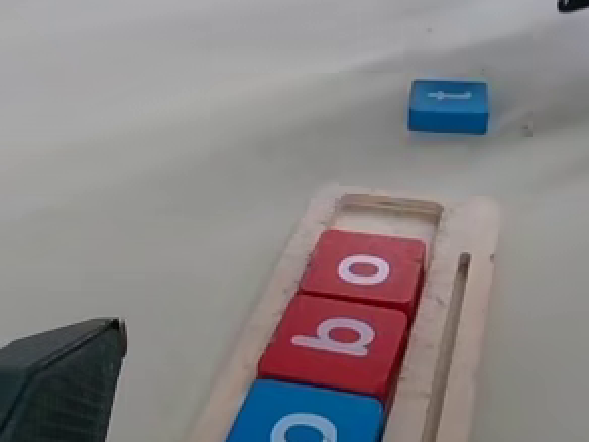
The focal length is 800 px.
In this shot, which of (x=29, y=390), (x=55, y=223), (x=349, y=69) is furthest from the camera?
(x=349, y=69)

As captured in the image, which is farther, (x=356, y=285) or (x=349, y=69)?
(x=349, y=69)

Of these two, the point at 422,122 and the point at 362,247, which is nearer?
the point at 362,247

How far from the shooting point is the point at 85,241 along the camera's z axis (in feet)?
0.906

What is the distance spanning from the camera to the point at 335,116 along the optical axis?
0.350 metres

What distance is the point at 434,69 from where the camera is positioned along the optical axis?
385 mm

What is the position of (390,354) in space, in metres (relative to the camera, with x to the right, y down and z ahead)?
(0.024, 0.033, 0.194)

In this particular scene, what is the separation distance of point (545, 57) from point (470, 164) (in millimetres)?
116

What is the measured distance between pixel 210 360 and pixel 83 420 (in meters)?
0.141

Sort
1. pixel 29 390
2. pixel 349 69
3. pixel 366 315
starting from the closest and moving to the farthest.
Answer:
pixel 29 390, pixel 366 315, pixel 349 69

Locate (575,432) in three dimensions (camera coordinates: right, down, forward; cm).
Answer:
(7.2, 5.4, 19.7)

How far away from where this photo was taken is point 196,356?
0.747 ft

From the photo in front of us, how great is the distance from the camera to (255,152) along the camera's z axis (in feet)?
1.072

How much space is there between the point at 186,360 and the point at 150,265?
4.6cm

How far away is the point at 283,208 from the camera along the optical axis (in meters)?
0.288

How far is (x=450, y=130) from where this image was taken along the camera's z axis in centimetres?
33.1

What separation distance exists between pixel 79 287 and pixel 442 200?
122mm

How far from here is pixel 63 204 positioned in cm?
29.6

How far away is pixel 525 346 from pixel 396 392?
0.057 m

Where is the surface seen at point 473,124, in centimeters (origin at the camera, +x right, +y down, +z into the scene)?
(7.3, -3.9, 32.7)

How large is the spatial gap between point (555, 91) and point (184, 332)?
0.218 metres

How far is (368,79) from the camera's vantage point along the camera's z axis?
0.380 meters

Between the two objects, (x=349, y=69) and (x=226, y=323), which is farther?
(x=349, y=69)
